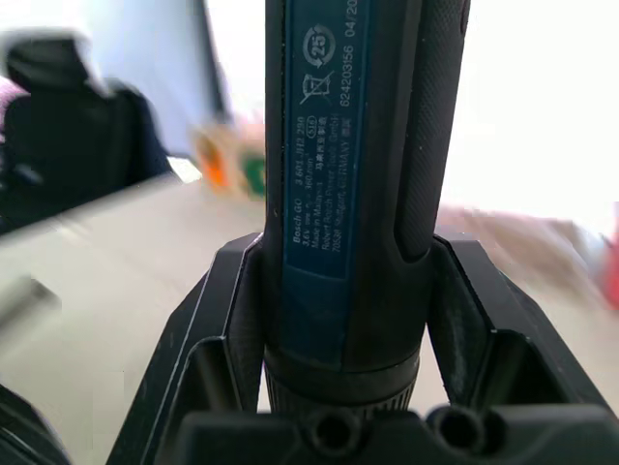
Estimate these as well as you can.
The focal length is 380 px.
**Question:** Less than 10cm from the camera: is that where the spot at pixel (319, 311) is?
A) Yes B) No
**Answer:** A) Yes

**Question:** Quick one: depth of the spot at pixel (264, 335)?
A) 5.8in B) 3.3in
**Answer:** B) 3.3in

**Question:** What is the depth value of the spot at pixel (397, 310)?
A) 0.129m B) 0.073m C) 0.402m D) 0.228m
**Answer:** B) 0.073m

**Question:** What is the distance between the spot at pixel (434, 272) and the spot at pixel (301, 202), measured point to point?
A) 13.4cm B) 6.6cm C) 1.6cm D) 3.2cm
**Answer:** D) 3.2cm

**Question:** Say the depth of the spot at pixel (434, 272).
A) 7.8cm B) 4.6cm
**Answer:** A) 7.8cm

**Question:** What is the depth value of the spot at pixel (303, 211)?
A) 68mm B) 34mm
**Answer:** A) 68mm

